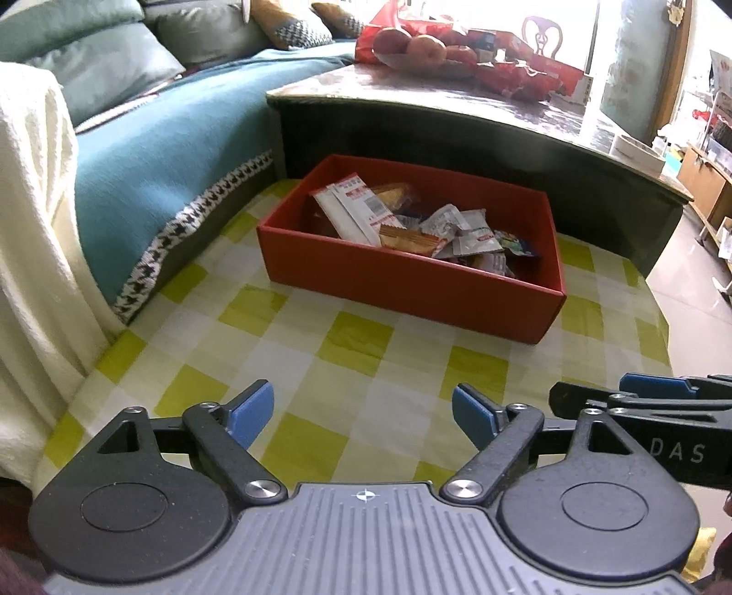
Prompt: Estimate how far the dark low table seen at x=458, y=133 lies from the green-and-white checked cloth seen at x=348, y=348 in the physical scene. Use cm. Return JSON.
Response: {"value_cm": 30}

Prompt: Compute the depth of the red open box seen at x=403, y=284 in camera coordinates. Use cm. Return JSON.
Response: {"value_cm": 30}

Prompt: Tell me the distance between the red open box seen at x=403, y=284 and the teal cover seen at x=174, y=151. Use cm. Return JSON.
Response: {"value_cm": 28}

